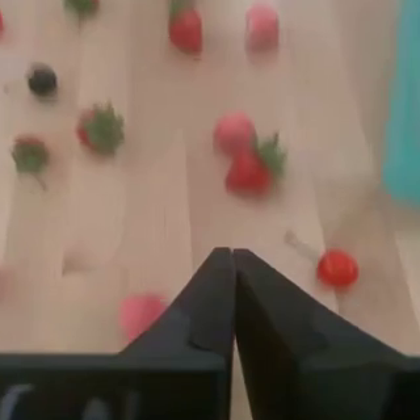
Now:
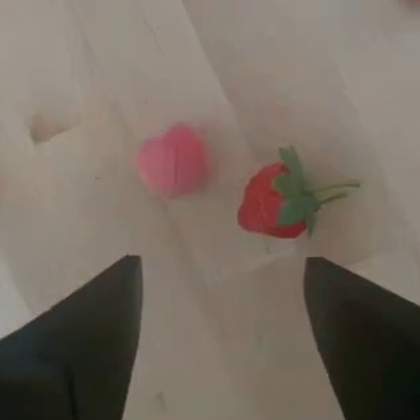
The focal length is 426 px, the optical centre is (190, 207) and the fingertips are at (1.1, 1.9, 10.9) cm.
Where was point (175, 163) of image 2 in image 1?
[143, 313]
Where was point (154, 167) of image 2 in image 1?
[129, 311]
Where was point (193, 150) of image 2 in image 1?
[157, 310]
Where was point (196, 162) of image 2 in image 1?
[155, 318]
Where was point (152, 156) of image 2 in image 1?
[131, 304]
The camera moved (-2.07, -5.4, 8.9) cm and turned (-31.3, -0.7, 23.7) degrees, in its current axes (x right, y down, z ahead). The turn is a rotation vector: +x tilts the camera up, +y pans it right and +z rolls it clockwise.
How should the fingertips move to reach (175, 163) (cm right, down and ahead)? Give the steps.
Same point in image 1: (143, 313)
Lens distortion: small
With the camera's turn undone = (143, 313) rotated by (31.3, 0.7, -23.7) degrees = (146, 90)
Shift in y = 90 - 163 = -73 px
Pixels from centre = 90 - 207 = -117 px
Depth = (focal length × move down - pixels from centre × move ahead) / shift = (426 × (-5.4) - (-117) × 8.9) / (-73) = (-2300.4 - (-1041.3)) / (-73) = -1259.1 / (-73) = 17.2 cm
Right of the camera = (x - centre x) × depth / focal length = (175 - 190) × 17.2 / 426 = -0.6 cm
Down from the camera = (y - centre y) × depth / focal length = (163 - 207) × 17.2 / 426 = -1.8 cm
From the fingertips = (right, down, depth) - fingertips = (-0.6, -1.8, 17.2) - (1.1, 1.9, 10.9) = (-1.7, -3.7, 6.3) cm
Would closing now pinch that exact spot? no
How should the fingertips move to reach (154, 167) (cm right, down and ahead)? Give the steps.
Same point in image 1: (129, 311)
Lens distortion: small
With the camera's turn undone = (129, 311) rotated by (31.3, 0.7, -23.7) degrees = (132, 94)
Shift in y = 94 - 167 = -73 px
Pixels from centre = 94 - 207 = -113 px
Depth = (focal length × move down - pixels from centre × move ahead) / shift = (426 × (-5.4) - (-113) × 8.9) / (-73) = (-2300.4 - (-1005.7)) / (-73) = -1294.7 / (-73) = 17.7 cm
Right of the camera = (x - centre x) × depth / focal length = (154 - 190) × 17.7 / 426 = -1.5 cm
Down from the camera = (y - centre y) × depth / focal length = (167 - 207) × 17.7 / 426 = -1.7 cm
From the fingertips = (right, down, depth) - fingertips = (-1.5, -1.7, 17.7) - (1.1, 1.9, 10.9) = (-2.6, -3.6, 6.8) cm
Would closing now pinch that exact spot? no
